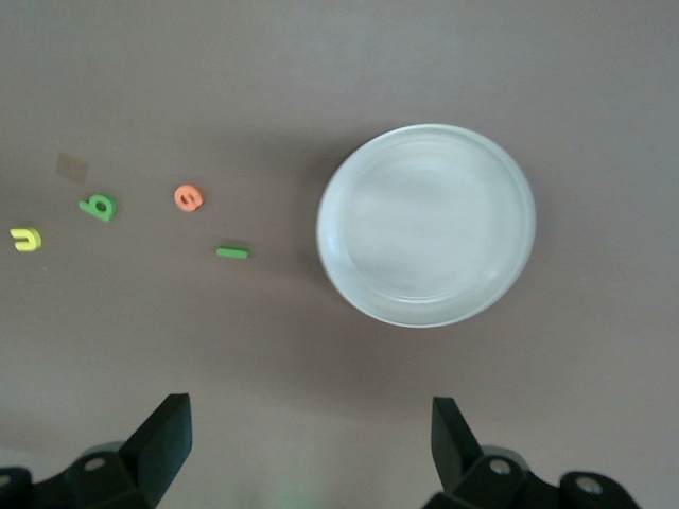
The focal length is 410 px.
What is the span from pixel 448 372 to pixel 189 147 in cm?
36.1

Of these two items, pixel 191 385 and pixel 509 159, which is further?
pixel 191 385

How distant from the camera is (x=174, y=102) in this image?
14.79 inches

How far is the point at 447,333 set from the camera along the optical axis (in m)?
0.444

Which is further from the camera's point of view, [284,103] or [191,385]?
[191,385]

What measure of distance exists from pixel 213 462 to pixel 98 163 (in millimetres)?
394

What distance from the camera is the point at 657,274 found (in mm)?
405

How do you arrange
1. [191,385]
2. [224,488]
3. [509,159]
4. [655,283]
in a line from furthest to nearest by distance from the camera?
[224,488]
[191,385]
[655,283]
[509,159]

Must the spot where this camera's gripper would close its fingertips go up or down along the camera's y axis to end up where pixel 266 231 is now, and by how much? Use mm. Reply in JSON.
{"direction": "up", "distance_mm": 84}

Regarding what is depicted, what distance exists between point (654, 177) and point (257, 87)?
370 mm

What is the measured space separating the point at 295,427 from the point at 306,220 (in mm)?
267

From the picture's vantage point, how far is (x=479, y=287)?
408mm

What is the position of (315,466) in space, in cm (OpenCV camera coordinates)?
(-3.4, 27.0, 52.5)

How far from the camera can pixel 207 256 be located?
43.0cm

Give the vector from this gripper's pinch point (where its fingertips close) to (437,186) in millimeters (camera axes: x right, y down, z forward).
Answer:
(100, -125, 221)

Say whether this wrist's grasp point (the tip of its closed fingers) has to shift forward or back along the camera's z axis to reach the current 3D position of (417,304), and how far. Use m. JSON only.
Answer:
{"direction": "forward", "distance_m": 0.258}

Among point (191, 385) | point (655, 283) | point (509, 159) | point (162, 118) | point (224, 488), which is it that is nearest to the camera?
point (509, 159)

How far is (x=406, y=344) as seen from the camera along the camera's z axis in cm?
45.2

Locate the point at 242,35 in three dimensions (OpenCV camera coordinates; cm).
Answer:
(-8.6, -19.1, 35.2)

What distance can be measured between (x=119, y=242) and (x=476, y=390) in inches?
16.75

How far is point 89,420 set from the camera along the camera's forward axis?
52.3 cm

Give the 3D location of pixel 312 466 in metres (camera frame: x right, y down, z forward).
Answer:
(-0.038, 0.270, 0.525)

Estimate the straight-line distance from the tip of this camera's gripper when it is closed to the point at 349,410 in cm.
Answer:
34.9

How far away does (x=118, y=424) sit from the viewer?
1.715 feet

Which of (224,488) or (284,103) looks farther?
(224,488)

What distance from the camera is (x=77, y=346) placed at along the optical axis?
48.2cm

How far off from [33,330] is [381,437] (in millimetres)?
433
